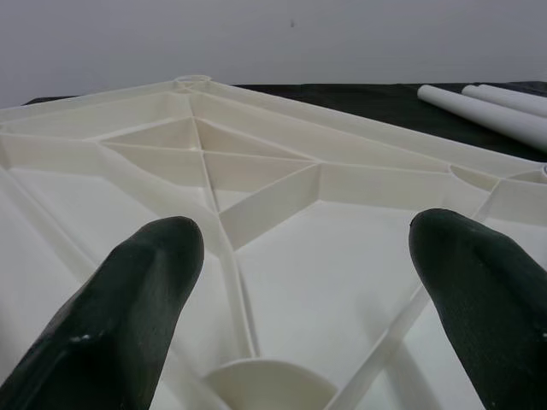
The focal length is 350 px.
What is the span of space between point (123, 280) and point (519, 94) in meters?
0.592

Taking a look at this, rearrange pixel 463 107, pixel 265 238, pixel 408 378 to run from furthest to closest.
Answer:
1. pixel 463 107
2. pixel 265 238
3. pixel 408 378

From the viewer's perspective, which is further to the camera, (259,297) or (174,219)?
(259,297)

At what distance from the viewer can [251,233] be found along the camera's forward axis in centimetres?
20.1

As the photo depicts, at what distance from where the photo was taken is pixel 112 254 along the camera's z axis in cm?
7.1

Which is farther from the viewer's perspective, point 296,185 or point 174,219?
point 296,185

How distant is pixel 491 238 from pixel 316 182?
0.167 m

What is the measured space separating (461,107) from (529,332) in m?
0.501

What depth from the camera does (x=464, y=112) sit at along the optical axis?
18.82 inches

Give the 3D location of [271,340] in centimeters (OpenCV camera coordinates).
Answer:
(-0.2, 5.3, 13.6)

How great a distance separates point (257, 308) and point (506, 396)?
10.3 centimetres

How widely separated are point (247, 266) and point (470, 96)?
1.834 feet

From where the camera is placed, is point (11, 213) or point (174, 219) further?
point (11, 213)

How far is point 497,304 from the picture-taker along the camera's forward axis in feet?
0.215

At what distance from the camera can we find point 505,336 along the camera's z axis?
2.52 inches

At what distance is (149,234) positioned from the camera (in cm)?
7.9

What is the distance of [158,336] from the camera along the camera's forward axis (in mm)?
75

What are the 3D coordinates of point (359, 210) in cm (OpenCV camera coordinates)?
(5.5, 0.3, 23.4)

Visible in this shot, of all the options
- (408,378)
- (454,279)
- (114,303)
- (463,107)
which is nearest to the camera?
(114,303)

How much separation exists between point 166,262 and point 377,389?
0.089m

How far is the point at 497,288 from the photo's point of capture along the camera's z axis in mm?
65

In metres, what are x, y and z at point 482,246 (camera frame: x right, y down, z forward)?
(0.043, 0.009, 0.073)

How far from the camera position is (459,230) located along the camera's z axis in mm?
82
